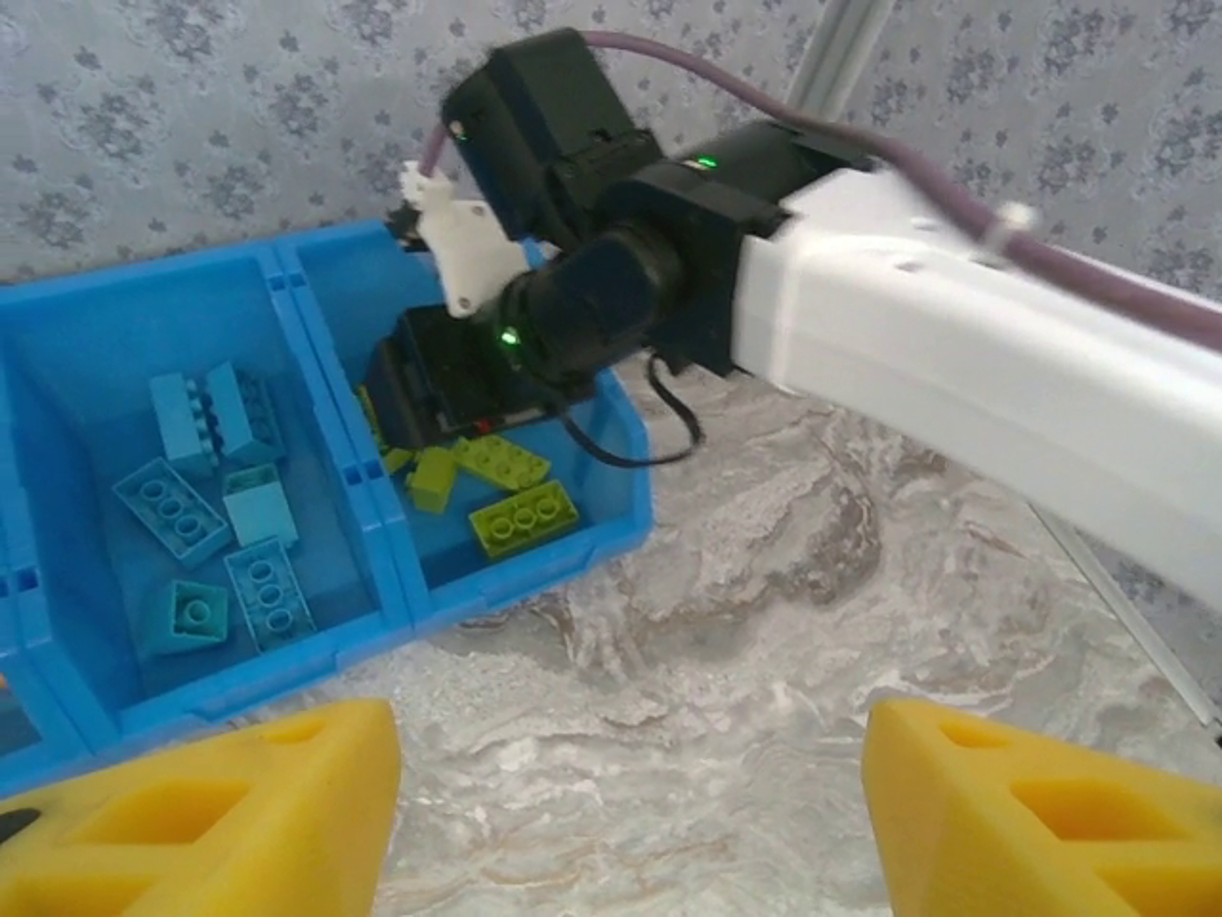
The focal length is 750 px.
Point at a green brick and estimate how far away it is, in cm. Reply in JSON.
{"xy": [537, 514], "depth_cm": 48.3}
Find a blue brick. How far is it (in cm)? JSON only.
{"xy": [155, 491], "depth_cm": 44.2}
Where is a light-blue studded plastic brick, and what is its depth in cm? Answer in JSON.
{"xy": [249, 428], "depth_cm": 45.6}
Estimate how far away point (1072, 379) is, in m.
0.171
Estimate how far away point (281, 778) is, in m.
0.069
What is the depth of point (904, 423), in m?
0.210
